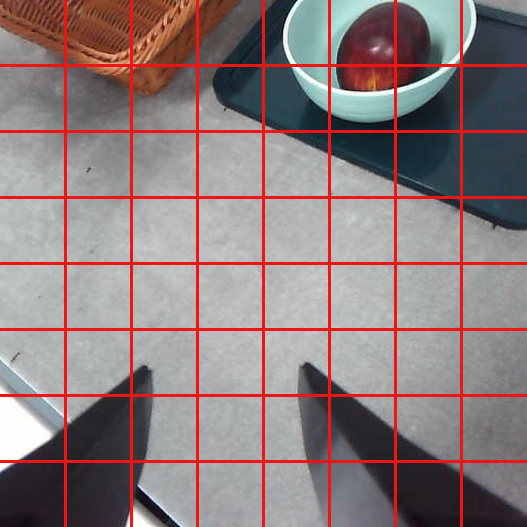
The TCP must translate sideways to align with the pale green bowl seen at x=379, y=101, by 0.095 m to the right.
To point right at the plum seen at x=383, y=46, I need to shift 0.101 m to the right and 0.085 m up.
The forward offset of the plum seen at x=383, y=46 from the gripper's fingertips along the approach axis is 0.239 m.
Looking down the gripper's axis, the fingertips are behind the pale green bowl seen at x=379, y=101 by 0.214 m.
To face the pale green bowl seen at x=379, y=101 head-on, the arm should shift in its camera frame up.
